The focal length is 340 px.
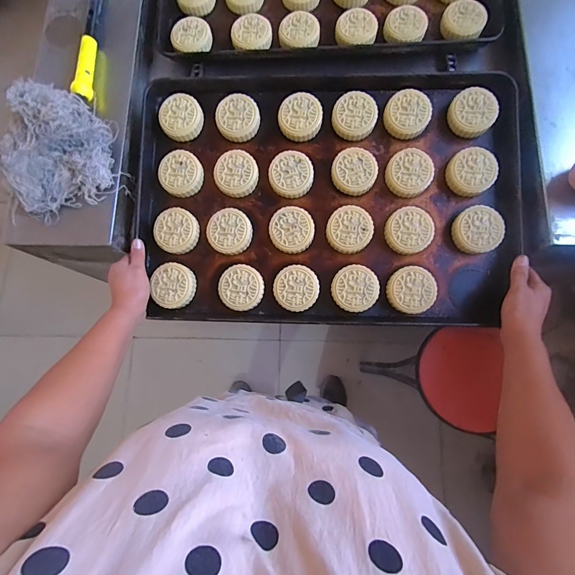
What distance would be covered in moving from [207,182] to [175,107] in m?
0.13

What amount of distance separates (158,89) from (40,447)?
0.55 metres

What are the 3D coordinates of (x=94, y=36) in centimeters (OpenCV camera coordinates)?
(-34.0, -44.2, 60.3)

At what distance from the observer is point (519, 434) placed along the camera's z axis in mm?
353

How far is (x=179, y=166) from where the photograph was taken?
1.837 feet

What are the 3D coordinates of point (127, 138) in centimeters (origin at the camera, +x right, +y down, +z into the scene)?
(-26.9, -25.0, 57.6)

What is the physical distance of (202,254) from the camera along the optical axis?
0.57 m

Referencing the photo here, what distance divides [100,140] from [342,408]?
57.3cm

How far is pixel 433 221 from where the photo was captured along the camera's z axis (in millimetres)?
544

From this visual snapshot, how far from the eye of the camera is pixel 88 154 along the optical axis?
0.52 metres

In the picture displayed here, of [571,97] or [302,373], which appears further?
[302,373]

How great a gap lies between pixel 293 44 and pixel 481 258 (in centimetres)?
48.6

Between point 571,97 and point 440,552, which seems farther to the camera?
point 571,97

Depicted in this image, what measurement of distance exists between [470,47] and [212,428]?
0.74 m

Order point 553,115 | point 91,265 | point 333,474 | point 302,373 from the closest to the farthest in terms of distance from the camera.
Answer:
point 333,474 → point 553,115 → point 91,265 → point 302,373

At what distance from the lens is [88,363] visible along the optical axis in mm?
399

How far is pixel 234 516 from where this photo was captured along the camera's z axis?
0.23 metres

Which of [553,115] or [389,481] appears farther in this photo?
[553,115]

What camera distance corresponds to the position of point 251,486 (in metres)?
0.26

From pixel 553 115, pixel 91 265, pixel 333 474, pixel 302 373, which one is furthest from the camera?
pixel 302 373

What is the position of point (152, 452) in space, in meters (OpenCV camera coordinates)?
(-0.101, 0.123, 0.257)

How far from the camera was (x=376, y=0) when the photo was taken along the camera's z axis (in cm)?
63.2

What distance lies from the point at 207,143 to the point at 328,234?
261 millimetres
